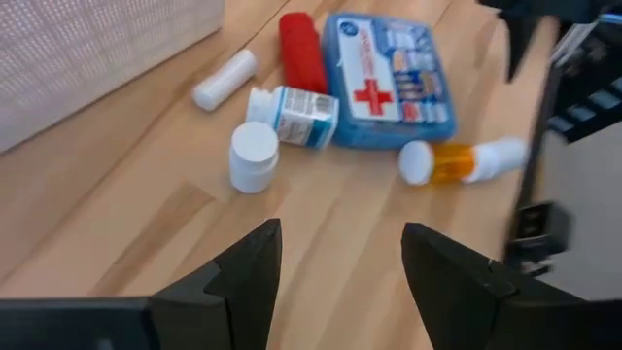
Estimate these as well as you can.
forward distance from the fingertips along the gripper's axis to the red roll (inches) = 11.1
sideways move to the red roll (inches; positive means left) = 1.0
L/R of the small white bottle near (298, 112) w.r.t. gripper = left
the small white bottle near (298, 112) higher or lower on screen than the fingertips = higher
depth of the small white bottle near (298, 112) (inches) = 11.9
